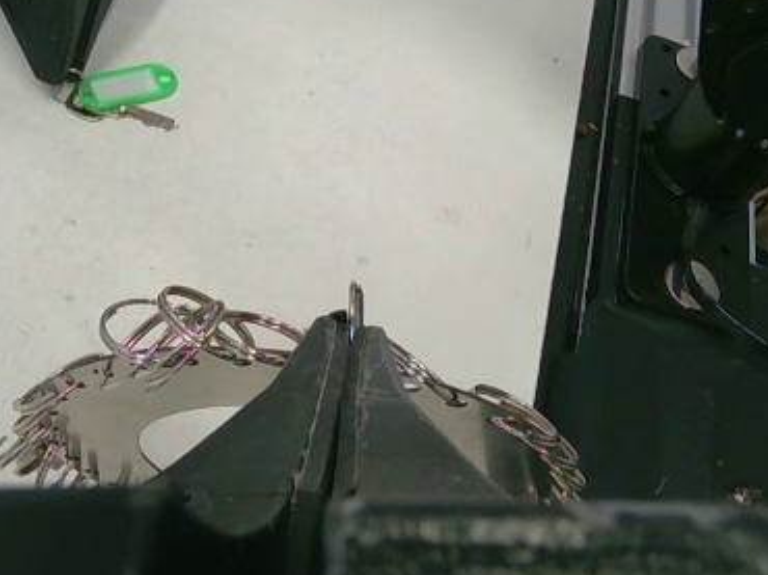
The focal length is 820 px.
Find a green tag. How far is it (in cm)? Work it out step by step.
Pixel: (148, 81)
Edge pixels: (77, 98), (177, 78)
Apparent span = sqrt((177 - 77)^2 + (98 - 78)^2) = 102 px
Physical span: about 5.0 cm
Distance = focal length * physical span / apparent span = 820 * 5.0 / 102 = 40.2 cm
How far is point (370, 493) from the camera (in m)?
0.075
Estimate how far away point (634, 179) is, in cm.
44.2
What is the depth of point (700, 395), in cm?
38.9
